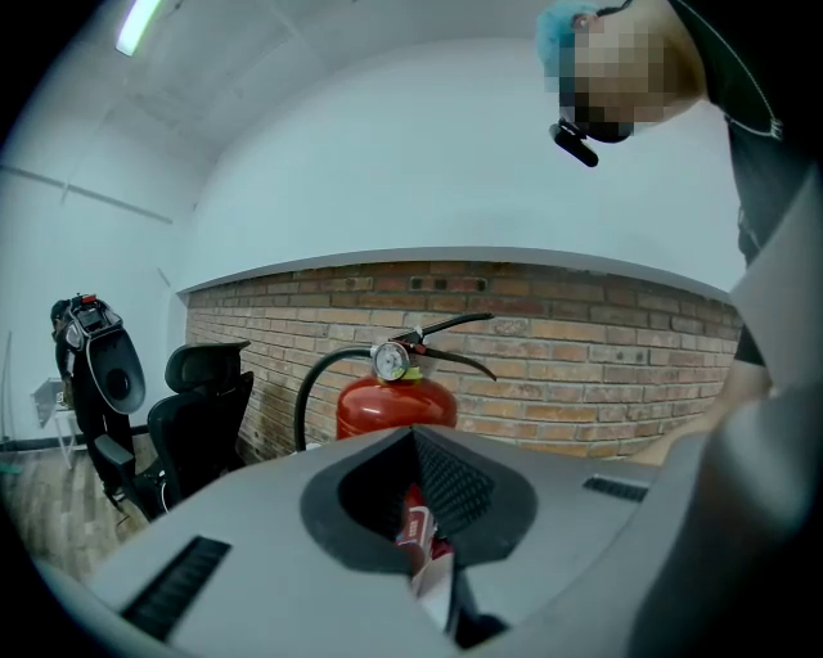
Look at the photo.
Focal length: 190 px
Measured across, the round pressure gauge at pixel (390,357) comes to 3.5 centimetres.
